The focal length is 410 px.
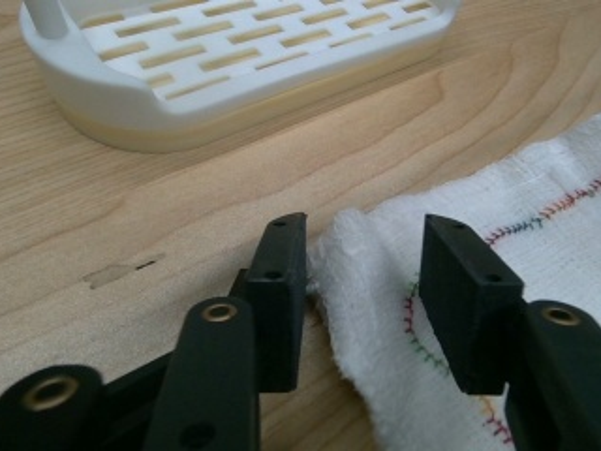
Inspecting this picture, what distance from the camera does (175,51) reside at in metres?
0.138

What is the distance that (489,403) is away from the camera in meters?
0.082

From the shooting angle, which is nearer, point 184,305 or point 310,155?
point 184,305

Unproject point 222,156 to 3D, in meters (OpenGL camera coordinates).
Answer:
(-0.025, 0.022, -0.133)

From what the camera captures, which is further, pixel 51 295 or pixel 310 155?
pixel 310 155

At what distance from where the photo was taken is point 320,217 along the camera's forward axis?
0.410 ft

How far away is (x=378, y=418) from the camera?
0.265 ft

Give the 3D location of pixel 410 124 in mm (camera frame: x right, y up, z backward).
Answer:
(42, 38, -152)

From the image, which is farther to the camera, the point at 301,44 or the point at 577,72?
the point at 577,72

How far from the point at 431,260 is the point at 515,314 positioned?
24mm

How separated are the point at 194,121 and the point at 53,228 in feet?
0.158

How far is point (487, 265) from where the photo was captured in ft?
0.238

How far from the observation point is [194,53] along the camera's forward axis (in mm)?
139

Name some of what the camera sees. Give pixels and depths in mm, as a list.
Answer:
- white cloth (547,245): 111 mm

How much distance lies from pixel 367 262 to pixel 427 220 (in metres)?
0.017

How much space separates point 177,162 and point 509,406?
10.9cm

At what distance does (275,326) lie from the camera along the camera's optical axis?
7.2cm

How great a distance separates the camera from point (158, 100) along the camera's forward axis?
4.51 inches
